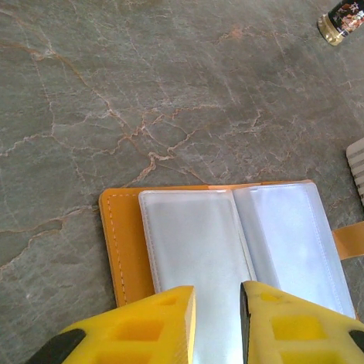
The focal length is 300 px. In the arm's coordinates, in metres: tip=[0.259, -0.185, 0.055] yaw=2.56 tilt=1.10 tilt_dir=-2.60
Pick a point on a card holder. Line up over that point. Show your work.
Card holder: at (117, 232)
Going straight down, the gripper lands at: (148, 309)
Offset right in the picture ≈ -0.020 m
Offset up in the picture ≈ 0.029 m
Picture right, in the arm's axes = (cos(yaw), sin(yaw)) = (cos(2.56), sin(2.56)) = (-0.836, 0.549)
Picture up, in the arm's axes = (-sin(yaw), cos(yaw)) = (-0.549, -0.836)
Move = offset right × picture right + offset up × picture up = -0.020 × (-0.836, 0.549) + 0.029 × (-0.549, -0.836) = (0.001, -0.035) m
Target = tip + move = (0.259, -0.185) + (0.001, -0.035) = (0.260, -0.220) m
Length of the move = √(0.001² + (-0.035)²) = 0.035 m
Lined up before the move (within 0.02 m)? 0.035 ≥ 0.02, so no
